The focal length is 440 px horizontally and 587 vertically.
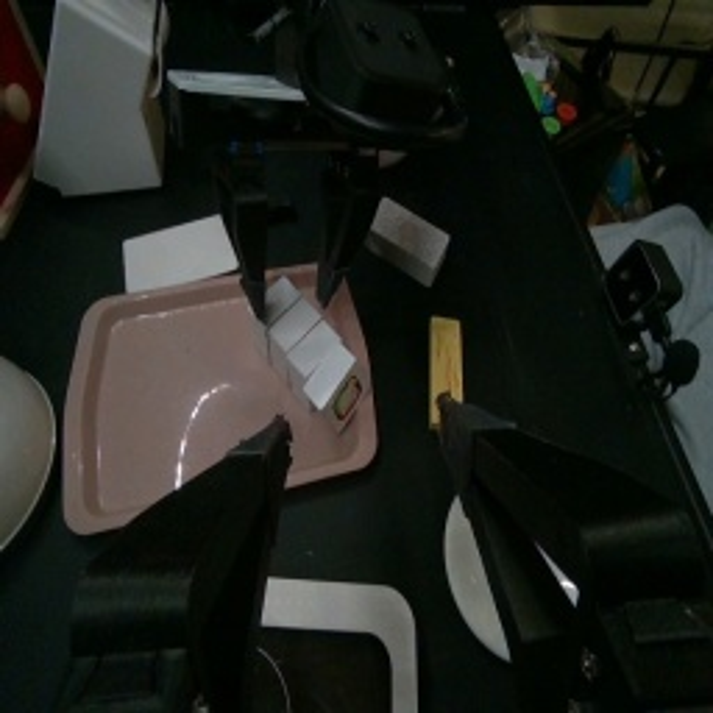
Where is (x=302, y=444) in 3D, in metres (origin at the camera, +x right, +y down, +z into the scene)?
(-0.035, 0.040, 0.274)

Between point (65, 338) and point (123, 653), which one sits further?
point (65, 338)

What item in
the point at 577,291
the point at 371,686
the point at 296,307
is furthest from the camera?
the point at 577,291

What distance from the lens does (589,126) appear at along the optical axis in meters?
0.676

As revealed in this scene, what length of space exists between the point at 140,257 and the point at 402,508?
233 millimetres

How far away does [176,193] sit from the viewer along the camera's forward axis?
1.159ft

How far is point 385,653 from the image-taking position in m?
0.222

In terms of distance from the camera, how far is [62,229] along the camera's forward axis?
33.2 cm

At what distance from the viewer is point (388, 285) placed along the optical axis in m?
0.330

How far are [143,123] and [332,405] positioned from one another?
217 mm

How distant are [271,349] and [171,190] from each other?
15.7 centimetres

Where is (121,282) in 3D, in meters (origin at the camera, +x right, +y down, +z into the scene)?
(-0.173, -0.042, 0.316)

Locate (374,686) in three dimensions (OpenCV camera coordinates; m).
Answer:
(0.008, 0.122, 0.215)

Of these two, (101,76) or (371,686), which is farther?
(101,76)

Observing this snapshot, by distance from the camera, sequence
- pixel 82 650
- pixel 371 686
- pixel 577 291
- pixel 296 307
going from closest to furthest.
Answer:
pixel 82 650 → pixel 371 686 → pixel 296 307 → pixel 577 291

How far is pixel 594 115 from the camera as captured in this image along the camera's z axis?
68.7 centimetres

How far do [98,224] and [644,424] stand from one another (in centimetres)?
41.5

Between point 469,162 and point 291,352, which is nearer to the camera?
point 291,352

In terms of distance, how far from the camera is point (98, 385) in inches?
10.98

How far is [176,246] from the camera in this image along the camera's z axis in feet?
1.080

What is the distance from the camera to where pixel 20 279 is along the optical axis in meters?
0.312

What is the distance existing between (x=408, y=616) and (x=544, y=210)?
0.280m

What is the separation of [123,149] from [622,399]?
389mm
